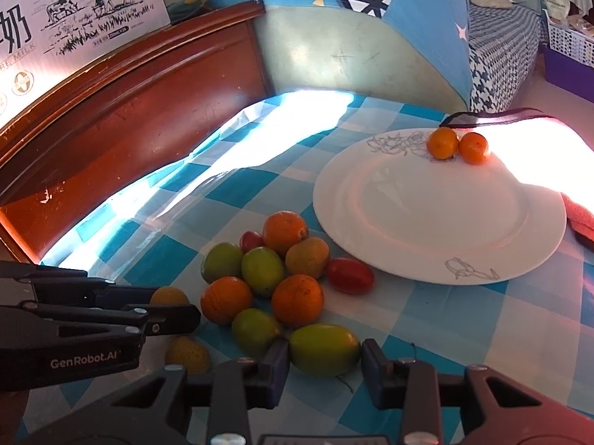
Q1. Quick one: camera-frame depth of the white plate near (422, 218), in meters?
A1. 0.23 m.

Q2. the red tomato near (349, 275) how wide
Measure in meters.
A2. 0.02 m.

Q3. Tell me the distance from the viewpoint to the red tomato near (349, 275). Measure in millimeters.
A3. 195 mm.

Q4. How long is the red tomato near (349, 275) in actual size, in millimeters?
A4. 31 mm.

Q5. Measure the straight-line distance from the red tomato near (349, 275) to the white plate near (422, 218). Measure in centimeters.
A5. 8 cm.

